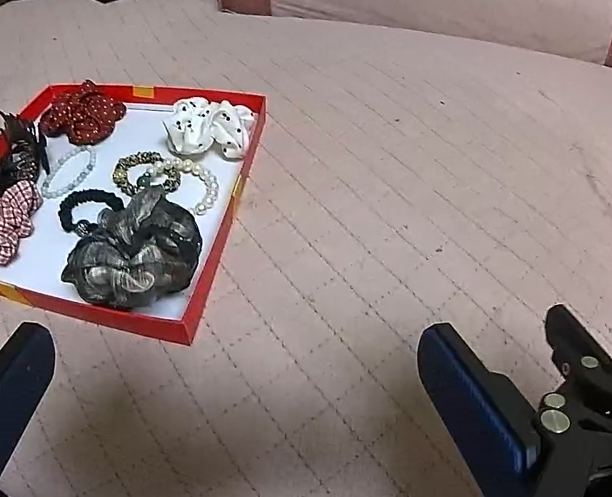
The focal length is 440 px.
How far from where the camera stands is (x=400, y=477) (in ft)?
0.763

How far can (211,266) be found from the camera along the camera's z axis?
0.299 meters

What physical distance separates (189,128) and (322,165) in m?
0.125

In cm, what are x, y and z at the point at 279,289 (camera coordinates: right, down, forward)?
(-1.8, 2.9, 31.2)

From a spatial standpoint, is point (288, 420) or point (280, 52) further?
point (280, 52)

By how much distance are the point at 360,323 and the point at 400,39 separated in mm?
466

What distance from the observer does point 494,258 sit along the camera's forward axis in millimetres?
342

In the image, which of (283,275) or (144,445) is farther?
(283,275)

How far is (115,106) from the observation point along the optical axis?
0.409 metres

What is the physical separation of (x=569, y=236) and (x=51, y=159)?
19.86 inches

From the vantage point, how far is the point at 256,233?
1.128ft

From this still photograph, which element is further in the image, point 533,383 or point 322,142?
point 322,142

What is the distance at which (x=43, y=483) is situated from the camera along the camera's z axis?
20.9 cm

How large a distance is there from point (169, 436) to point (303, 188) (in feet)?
0.757

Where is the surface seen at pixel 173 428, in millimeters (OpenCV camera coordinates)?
(-76, 110, 241)

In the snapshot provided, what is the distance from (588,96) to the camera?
52.0 cm

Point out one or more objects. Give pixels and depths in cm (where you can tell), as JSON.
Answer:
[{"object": "dark red scrunchie", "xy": [84, 113], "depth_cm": 38.8}, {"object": "pearl bracelet", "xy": [195, 181]}, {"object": "shiny gray scrunchie", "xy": [134, 259], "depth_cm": 23.9}, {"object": "white spotted scrunchie", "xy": [206, 127], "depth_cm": 35.8}, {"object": "red tray", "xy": [220, 245], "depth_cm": 31.8}, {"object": "gold bead bracelet", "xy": [138, 170]}]

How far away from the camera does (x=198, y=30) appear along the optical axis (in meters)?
0.588
